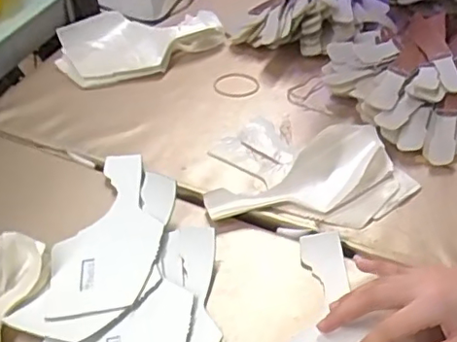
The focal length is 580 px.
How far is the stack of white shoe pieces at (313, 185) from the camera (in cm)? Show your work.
Edges: (210, 219), (376, 129)
Physical span: about 17.6 cm
Span in pixels = sqrt((376 - 210)^2 + (219 - 129)^2) = 189 px
Depth = focal length * physical span / span in pixels = 580 * 17.6 / 189 = 54.0 cm
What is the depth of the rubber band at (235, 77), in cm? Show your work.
Edges: (213, 85), (260, 85)
Physical span: about 5.4 cm
Span in pixels = 260 - 213 = 47 px
Depth = focal length * physical span / span in pixels = 580 * 5.4 / 47 = 66.6 cm
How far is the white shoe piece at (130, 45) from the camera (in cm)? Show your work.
Edges: (55, 61), (222, 25)
Physical span: about 20.5 cm
Span in pixels = sqrt((222 - 55)^2 + (61 - 25)^2) = 171 px
Depth = focal length * physical span / span in pixels = 580 * 20.5 / 171 = 69.5 cm
